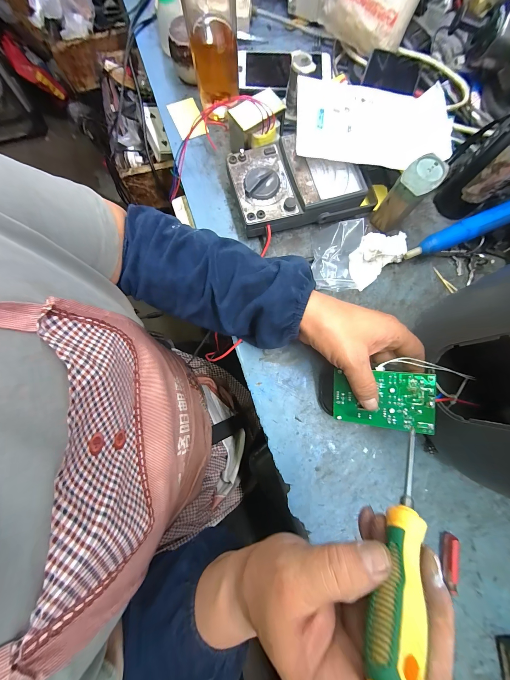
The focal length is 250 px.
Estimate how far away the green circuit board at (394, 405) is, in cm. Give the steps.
Edges: (333, 398), (435, 405)
True size ≈ 11.0 cm
Size in the image = √((435 - 333)² + (405 - 398)²) = 102 px
Distance from the camera = focal length × true size / size in the image = 250 × 11.0 / 102 = 27.0 cm
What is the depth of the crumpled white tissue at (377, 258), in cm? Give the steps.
Edges: (349, 275), (405, 233)
True size ≈ 9.4 cm
Size in the image = √((405 - 349)² + (275 - 233)²) = 70 px
Distance from the camera = focal length × true size / size in the image = 250 × 9.4 / 70 = 33.6 cm
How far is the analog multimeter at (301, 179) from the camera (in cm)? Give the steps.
Edges: (237, 208), (363, 172)
True size ≈ 18.1 cm
Size in the image = √((363 - 237)² + (208 - 172)²) = 131 px
Distance from the camera = focal length × true size / size in the image = 250 × 18.1 / 131 = 34.5 cm
